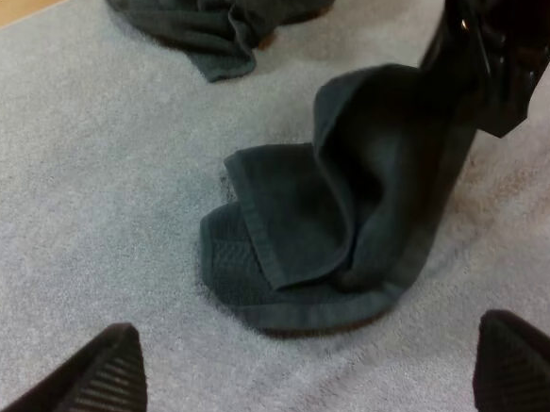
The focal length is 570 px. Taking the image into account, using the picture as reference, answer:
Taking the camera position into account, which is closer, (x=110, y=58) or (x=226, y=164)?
(x=226, y=164)

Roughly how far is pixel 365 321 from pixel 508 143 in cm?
22.9

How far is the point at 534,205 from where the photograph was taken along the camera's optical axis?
47.4cm

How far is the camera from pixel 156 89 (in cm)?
55.1

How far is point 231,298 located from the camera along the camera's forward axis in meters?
0.41

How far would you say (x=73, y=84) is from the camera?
21.75 inches

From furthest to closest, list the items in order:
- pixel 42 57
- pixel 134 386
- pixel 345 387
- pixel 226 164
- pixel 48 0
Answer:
pixel 48 0 → pixel 42 57 → pixel 226 164 → pixel 345 387 → pixel 134 386

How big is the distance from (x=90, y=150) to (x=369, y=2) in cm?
34.8

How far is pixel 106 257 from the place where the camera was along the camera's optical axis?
1.423ft

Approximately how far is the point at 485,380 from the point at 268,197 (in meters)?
0.36

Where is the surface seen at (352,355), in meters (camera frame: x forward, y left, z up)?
(0.388, -0.053, -0.102)

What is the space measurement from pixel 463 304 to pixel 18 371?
308mm

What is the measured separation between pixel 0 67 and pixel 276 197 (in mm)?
315

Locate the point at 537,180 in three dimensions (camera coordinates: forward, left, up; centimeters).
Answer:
(49.0, -22.4, 2.2)

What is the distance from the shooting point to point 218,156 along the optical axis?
50.0 centimetres

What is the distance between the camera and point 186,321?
0.40 metres

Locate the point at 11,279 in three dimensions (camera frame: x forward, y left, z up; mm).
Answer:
(421, 190, -53)

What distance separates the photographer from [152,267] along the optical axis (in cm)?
42.9

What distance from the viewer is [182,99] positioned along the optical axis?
1.782 ft

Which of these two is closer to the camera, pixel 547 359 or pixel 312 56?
pixel 547 359

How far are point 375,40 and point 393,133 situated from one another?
0.934 ft

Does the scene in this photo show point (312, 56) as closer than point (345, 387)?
No

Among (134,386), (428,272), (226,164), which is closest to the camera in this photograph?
(134,386)
